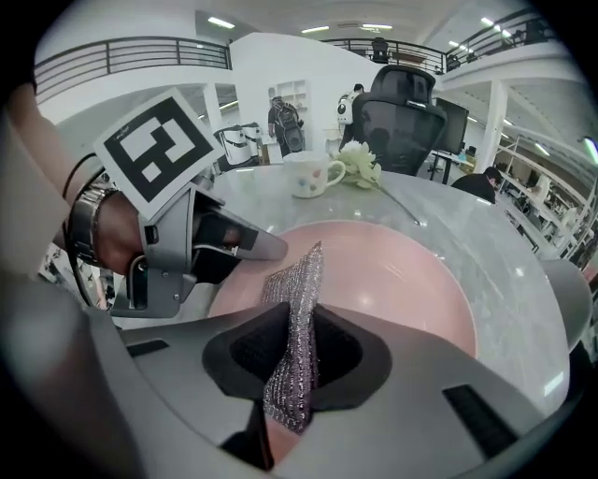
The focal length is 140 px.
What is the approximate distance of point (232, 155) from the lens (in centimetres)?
283.1

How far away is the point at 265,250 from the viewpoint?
0.140 m

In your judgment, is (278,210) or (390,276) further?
(278,210)

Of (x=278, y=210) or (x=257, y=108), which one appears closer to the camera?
(x=278, y=210)

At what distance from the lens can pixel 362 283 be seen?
15.2 cm

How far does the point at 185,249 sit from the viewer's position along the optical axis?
0.074m

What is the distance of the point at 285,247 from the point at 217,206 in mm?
96

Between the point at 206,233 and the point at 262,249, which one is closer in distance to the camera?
the point at 206,233

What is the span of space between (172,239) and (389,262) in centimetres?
21.5

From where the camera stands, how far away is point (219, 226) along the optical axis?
0.101 metres

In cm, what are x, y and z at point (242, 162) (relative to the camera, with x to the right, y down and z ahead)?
(-135.0, -166.8, 297.8)

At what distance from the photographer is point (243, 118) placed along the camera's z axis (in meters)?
2.971

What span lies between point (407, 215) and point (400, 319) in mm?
209

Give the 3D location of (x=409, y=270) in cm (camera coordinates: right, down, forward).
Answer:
(13.5, 4.6, 14.7)

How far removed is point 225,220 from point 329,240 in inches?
5.29

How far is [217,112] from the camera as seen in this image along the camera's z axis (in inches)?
102.09

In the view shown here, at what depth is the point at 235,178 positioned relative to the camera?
512 millimetres

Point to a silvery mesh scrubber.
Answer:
(293,322)
